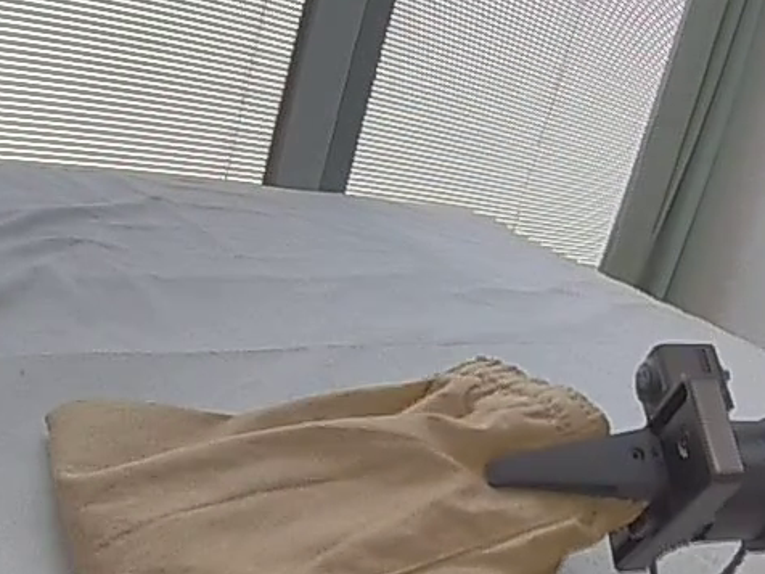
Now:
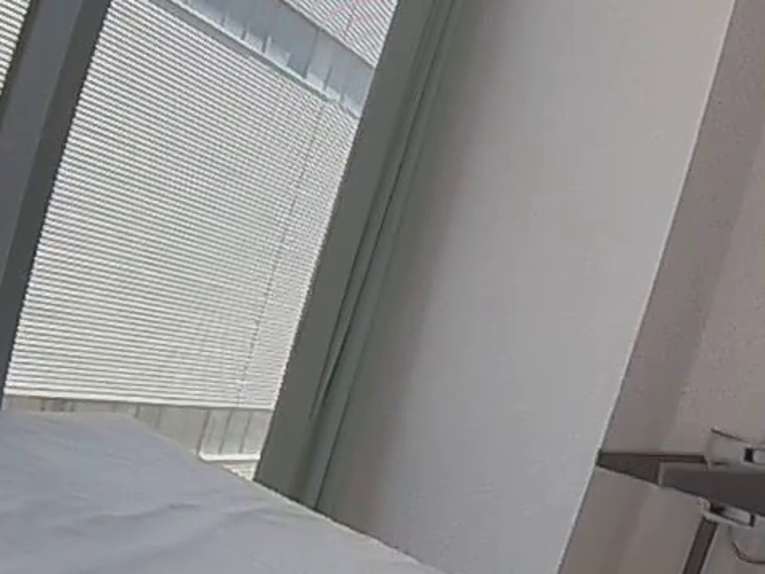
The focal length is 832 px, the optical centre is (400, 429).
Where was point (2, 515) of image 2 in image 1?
[388, 279]
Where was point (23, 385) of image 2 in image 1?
[367, 175]
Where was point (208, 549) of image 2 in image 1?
[608, 329]
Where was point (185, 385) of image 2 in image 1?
[528, 190]
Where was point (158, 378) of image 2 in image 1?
[502, 180]
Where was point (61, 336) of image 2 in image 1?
[409, 125]
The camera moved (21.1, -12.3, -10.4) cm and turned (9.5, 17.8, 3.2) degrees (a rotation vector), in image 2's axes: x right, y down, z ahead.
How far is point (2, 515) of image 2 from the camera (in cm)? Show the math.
Match in image 1: (388, 279)
Lens distortion: too large to triangulate
Estimated depth ≈ 104.5 cm
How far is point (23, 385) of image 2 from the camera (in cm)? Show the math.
Match in image 1: (367, 175)
Lens distortion: too large to triangulate
Estimated depth ≈ 163.5 cm
